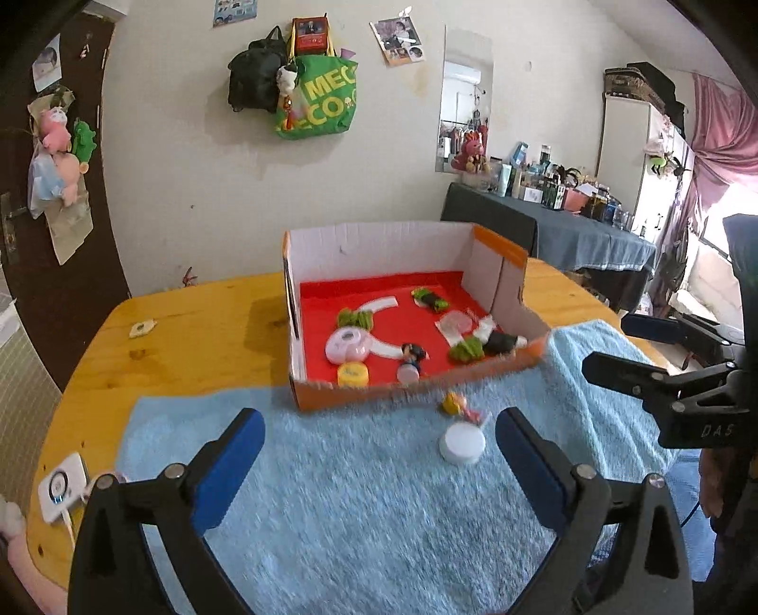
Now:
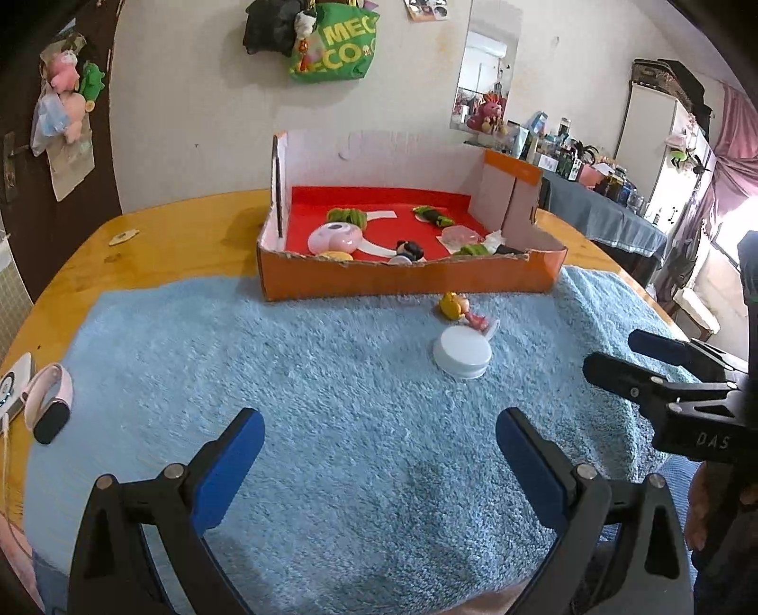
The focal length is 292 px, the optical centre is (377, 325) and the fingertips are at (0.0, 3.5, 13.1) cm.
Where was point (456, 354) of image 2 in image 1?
[458, 449]
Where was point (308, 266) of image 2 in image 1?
[335, 391]
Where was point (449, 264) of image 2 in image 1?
[448, 370]
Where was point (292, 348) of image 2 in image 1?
[330, 457]
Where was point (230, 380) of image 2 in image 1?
[286, 486]
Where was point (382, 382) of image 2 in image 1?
[402, 476]
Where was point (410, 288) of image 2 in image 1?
[418, 390]
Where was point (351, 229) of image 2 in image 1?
[362, 338]
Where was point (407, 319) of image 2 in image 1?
[417, 420]
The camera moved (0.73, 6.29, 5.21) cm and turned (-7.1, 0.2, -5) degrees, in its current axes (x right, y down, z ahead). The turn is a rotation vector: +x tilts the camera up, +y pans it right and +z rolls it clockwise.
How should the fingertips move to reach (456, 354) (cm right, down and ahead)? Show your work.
In image 1: (458, 449)
Lens distortion: too large to triangulate
Estimated depth ~ 18.4 cm
Right of the camera ~ 5.2 cm
Down from the camera ~ 1.9 cm
Offset = (right, down, depth) - fingertips = (5.2, 1.9, 18.4) - (0.0, 3.5, 13.1) = (5.2, -1.6, 5.3) cm
If I closed now, would that point be between the fingertips? no
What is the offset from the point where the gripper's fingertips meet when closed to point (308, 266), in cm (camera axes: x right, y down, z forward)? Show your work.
In image 1: (335, 391)
Lens distortion: small
Corrected for the turn = (335, 391) rotated by (7.1, -0.2, 5) degrees = (331, 350)
Disparity in y = 350 - 266 = 84 px
Pixels from centre = 350 - 325 = 25 px
Depth = (focal length * move down - pixels from centre * move ahead) / disparity = (292 * 6.29 - 25 * 5.21) / 84 = (1836.68 - 130.25) / 84 = 1706.43 / 84 = 20.3 cm
Right of the camera = (x - centre x) * depth / focal length = (308 - 377) * 20.3 / 292 = -4.8 cm
Down from the camera = (y - centre y) * depth / focal length = (266 - 325) * 20.3 / 292 = -4.1 cm
Offset = (right, down, depth) - fingertips = (-4.8, -4.1, 20.3) - (0.0, 3.5, 13.1) = (-4.8, -7.6, 7.2) cm
If I closed now, would that point be between the fingertips? no
